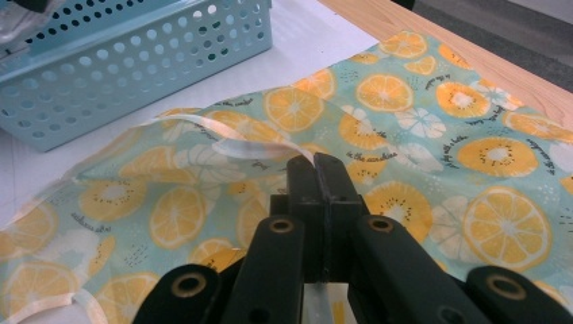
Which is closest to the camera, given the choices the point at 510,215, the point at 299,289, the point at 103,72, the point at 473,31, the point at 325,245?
the point at 299,289

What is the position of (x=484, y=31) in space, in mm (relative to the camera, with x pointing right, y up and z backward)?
(882, 577, -1293)

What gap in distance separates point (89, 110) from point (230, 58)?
0.147 m

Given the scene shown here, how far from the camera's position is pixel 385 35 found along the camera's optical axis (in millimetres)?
367

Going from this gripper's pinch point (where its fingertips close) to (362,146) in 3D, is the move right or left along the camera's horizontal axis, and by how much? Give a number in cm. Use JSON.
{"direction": "right", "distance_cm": 4.8}

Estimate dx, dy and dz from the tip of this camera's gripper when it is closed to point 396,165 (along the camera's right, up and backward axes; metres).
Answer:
(0.068, 0.004, -0.091)

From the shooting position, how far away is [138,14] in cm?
41.5

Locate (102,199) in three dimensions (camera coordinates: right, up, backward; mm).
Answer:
(-154, -32, -245)

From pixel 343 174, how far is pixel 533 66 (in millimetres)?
1467

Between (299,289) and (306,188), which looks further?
(306,188)

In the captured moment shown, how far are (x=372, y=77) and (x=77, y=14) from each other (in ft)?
1.262

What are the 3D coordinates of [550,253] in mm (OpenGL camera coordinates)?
(160, -55, -176)

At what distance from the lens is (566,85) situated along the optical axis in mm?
1079

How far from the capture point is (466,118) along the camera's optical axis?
0.826 feet

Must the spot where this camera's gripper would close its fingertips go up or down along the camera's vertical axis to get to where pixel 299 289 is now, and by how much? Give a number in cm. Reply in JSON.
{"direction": "down", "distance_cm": 1.7}

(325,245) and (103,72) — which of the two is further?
(103,72)

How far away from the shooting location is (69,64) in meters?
0.239

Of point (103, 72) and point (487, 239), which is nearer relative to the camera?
point (487, 239)

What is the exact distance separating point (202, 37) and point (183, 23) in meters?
0.023

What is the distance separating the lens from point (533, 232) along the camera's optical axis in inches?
7.01

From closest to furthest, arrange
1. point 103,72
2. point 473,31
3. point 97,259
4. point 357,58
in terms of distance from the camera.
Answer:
point 97,259 < point 103,72 < point 357,58 < point 473,31

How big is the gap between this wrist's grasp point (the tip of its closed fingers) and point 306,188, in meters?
0.022

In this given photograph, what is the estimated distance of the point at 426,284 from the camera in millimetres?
53

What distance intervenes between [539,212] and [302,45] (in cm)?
27.0

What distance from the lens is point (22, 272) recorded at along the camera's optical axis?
211 millimetres

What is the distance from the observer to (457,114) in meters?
0.257

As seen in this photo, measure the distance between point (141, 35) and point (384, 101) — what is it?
0.223 meters
